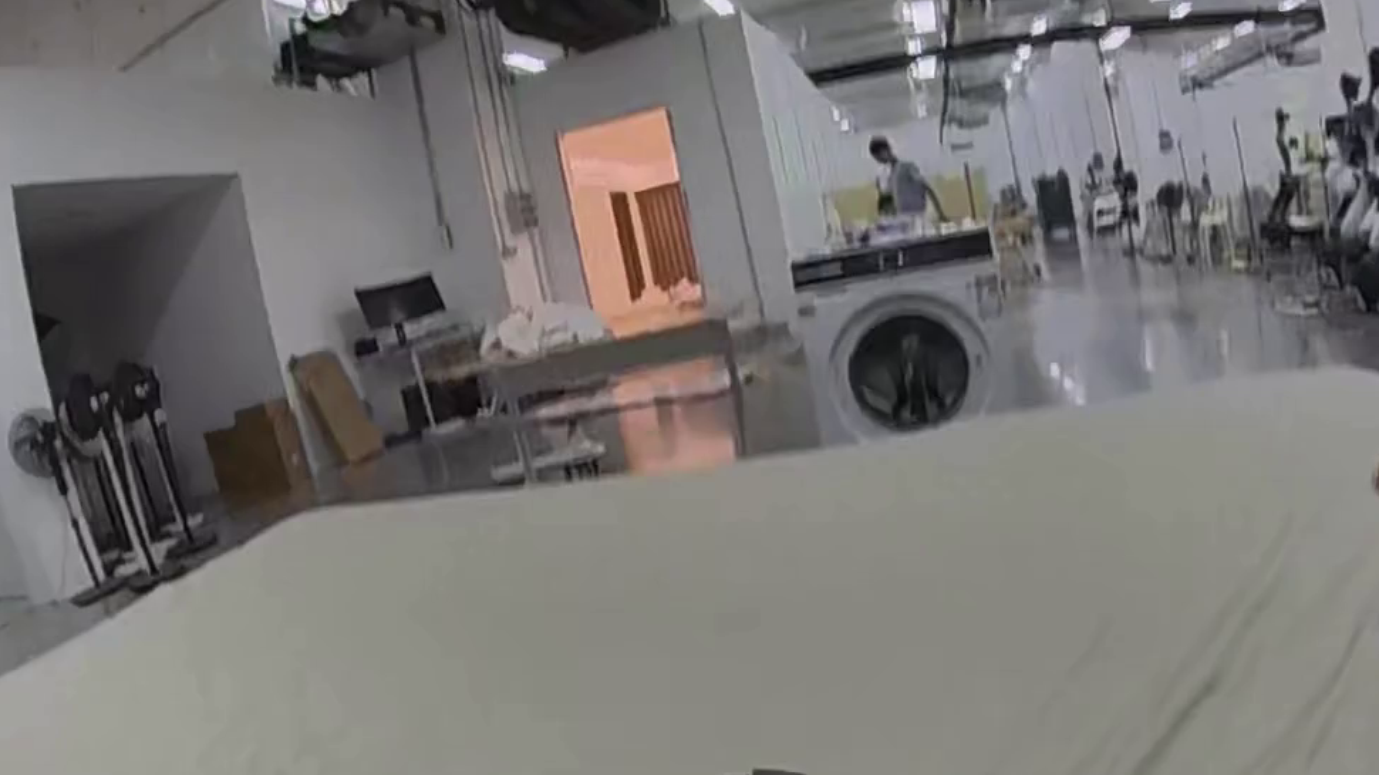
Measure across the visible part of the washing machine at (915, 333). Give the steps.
True span ≈ 53.3 cm
Edge pixels: (803, 343), (988, 327)
Span in the image = √((988 - 803)² + (343 - 327)²) = 186 px
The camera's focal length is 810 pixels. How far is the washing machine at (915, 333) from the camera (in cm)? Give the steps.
Depth = focal length · true span / span in the image = 810 · 53.3 / 186 = 232.1 cm
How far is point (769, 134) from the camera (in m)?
7.039
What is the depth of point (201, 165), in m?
4.617
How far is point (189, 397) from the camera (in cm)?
549.6
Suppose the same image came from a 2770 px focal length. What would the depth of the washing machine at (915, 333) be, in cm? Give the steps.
Depth = focal length · true span / span in the image = 2770 · 53.3 / 186 = 793.8 cm
